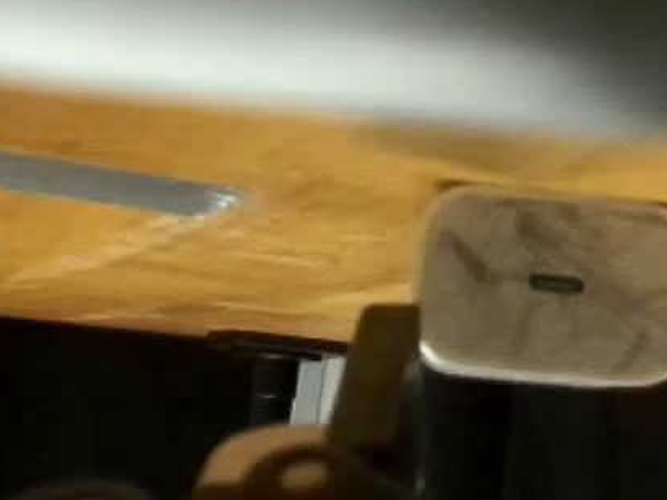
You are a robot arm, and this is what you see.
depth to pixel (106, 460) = 88.6 centimetres.
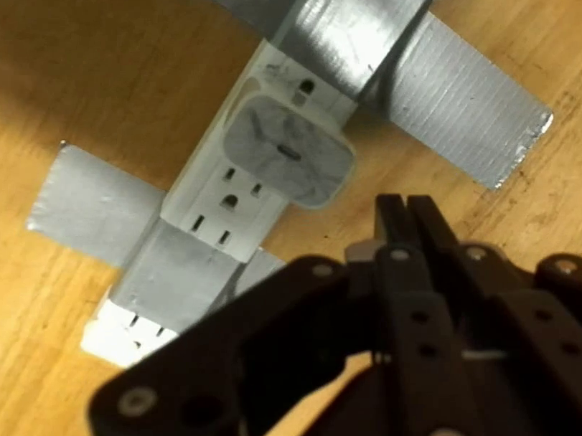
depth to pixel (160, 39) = 22.3 centimetres.
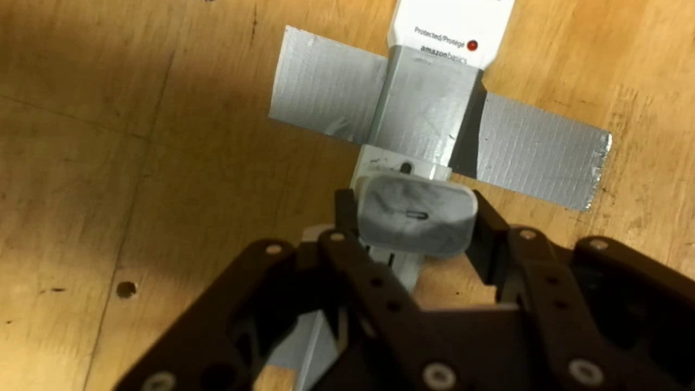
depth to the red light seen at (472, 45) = 18.8 centimetres.
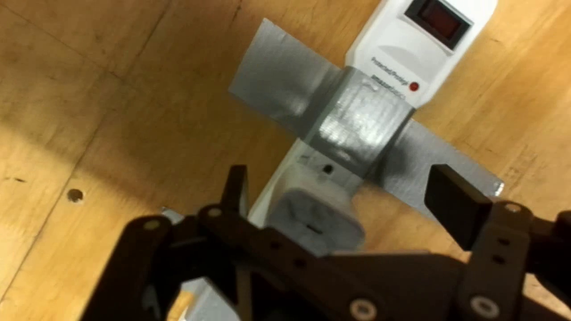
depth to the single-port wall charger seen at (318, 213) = 15.1 centimetres.
